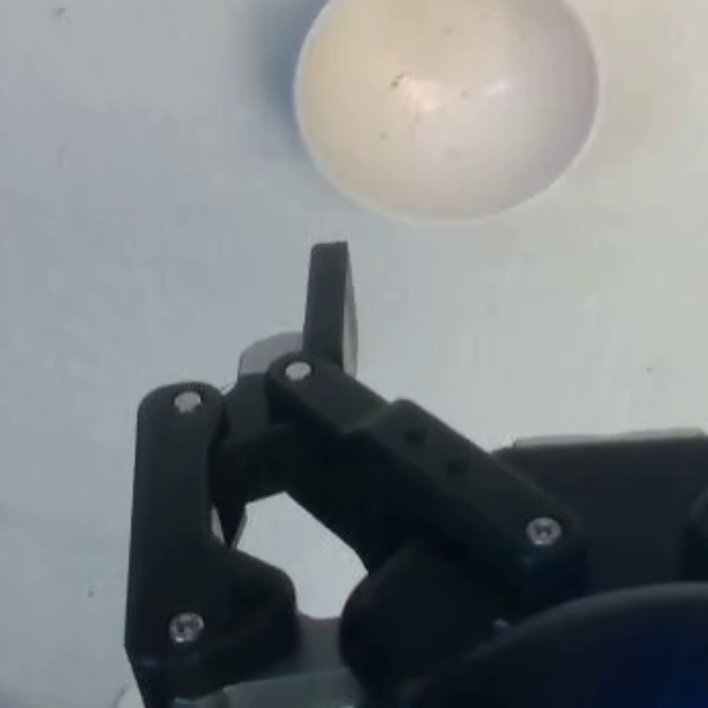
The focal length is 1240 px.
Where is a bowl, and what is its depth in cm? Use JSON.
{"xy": [449, 78], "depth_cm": 53.0}
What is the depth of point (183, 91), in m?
0.54
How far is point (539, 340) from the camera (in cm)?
64.2
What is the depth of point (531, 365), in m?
0.66
